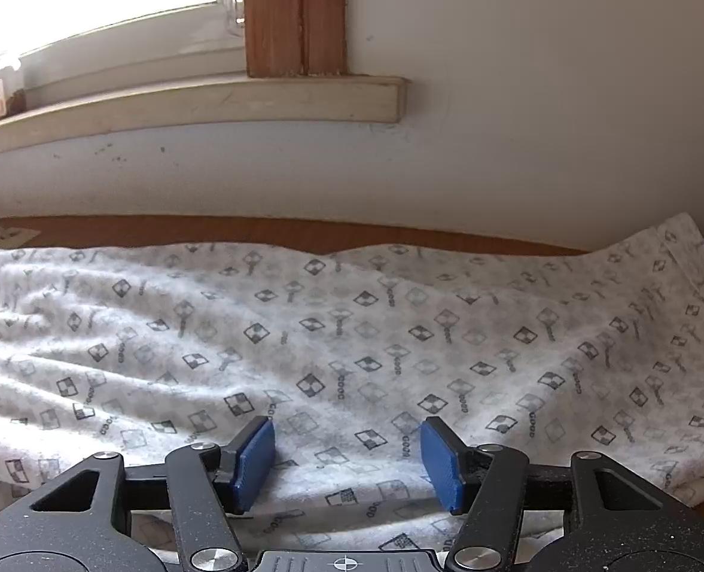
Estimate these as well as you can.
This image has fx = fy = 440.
the garment at pixel (338, 342) camera range - 7.9 in
front-most of pixel (198, 473), pixel (687, 157) - pixel (198, 473)
pixel (339, 437) depth estimate - 5.6 in
pixel (99, 440) range from camera - 5.0 in
lens-to-pixel (175, 71) distance - 15.7 in
pixel (673, 398) depth - 6.5 in
pixel (487, 426) z-depth - 5.5 in
